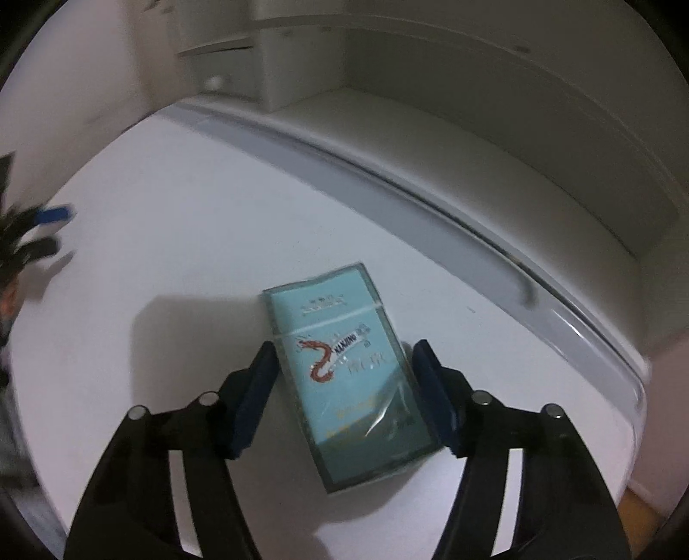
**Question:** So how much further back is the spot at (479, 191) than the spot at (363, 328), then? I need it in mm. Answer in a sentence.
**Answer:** The spot at (479, 191) is farther from the camera than the spot at (363, 328) by 66 millimeters.

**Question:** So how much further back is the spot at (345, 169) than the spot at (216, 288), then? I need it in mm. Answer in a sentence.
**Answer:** The spot at (345, 169) is farther from the camera than the spot at (216, 288) by 57 millimeters.

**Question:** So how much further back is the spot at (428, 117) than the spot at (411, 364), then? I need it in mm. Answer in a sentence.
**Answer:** The spot at (428, 117) is farther from the camera than the spot at (411, 364) by 142 millimeters.

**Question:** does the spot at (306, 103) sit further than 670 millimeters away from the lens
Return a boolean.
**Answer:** false

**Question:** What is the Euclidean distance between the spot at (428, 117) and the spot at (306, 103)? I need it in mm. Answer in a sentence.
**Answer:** As the crow flies, the spot at (428, 117) to the spot at (306, 103) is 150 millimeters.

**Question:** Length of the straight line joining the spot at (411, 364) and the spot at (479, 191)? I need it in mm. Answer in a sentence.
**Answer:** A string stretched from the spot at (411, 364) to the spot at (479, 191) would measure 154 millimeters.

